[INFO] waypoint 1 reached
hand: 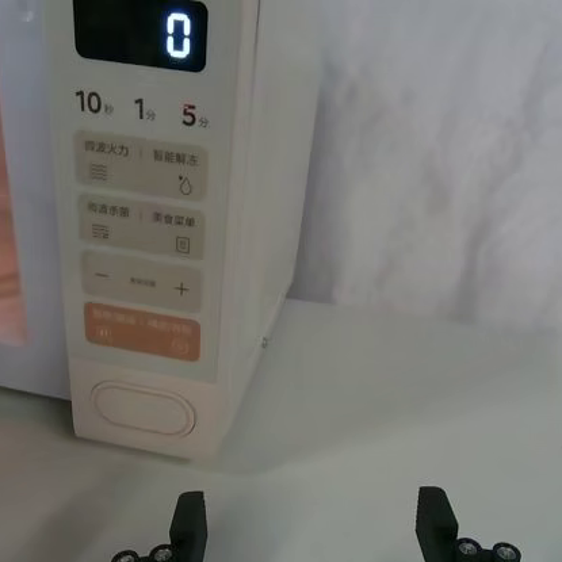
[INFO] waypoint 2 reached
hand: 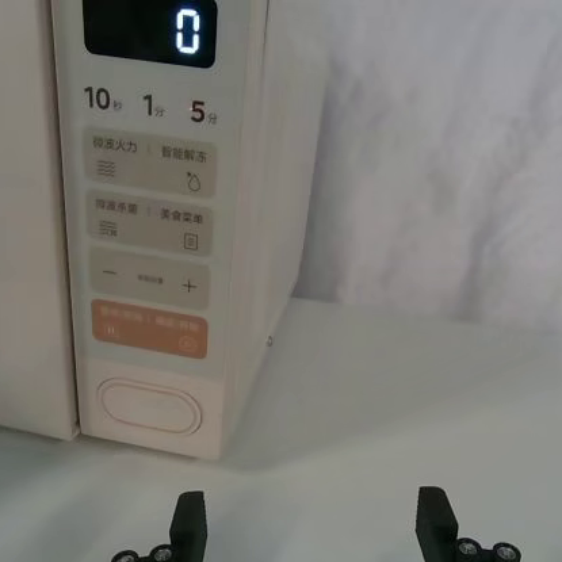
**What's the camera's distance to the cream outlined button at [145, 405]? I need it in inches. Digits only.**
11.0

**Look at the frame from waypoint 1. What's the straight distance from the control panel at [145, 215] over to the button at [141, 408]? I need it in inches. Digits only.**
4.1

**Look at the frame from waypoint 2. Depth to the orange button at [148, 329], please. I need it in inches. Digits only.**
10.2

